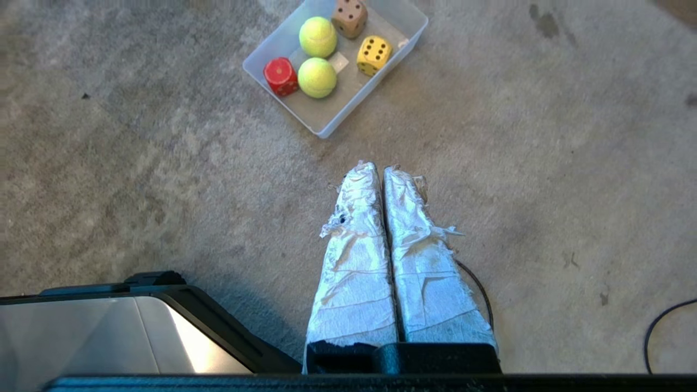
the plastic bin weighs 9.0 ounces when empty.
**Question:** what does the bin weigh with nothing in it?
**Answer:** 9.0 ounces

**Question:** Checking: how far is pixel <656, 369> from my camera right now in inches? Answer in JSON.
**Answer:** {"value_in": 23.2}

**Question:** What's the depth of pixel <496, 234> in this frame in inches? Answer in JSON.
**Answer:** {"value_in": 23.9}

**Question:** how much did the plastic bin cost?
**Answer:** can't tell from the photo

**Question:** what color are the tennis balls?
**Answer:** they're a bright yellow-green.

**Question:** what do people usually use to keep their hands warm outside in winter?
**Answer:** gloves or mittens

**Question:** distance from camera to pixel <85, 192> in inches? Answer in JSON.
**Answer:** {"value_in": 25.3}

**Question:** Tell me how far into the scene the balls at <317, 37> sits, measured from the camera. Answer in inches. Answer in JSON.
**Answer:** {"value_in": 23.2}

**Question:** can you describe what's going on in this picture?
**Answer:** a gripper with two fingers wrapped in worn silvery tape is pointing across a stained concrete-looking floor. ahead of it is a clear plastic bin holding some balls and dice. there's also a silver and black object in the lower left corner and a dark cable on the right.

